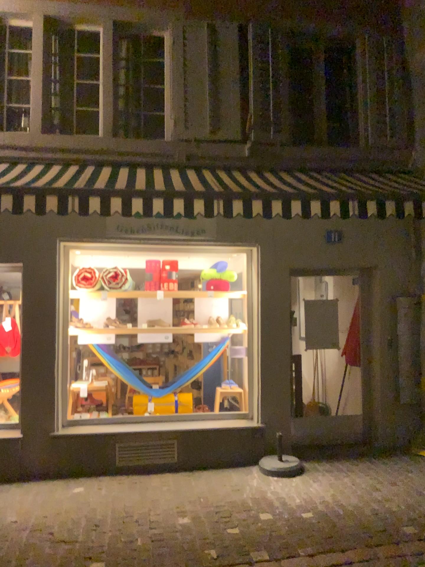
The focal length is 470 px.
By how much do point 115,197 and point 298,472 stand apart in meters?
3.19

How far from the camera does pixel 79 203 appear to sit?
3791 mm

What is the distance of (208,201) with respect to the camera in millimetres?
3994

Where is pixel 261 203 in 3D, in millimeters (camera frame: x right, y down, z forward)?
(420, -622, 4016)

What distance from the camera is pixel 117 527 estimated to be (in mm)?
3746

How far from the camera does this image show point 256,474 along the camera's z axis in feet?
15.7

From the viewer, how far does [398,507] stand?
3.98 meters

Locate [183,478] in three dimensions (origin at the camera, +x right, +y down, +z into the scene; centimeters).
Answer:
(-28, 202, 478)

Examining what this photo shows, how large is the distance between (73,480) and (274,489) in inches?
80.1

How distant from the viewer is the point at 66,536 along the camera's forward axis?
11.9 feet

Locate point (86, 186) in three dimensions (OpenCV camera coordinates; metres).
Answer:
(-1.08, -0.79, 4.10)

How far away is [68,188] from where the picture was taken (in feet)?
13.0

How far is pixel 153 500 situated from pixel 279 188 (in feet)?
9.96

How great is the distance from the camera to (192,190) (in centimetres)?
418

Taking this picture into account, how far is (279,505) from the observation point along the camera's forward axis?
406 centimetres

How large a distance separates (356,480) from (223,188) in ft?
10.0
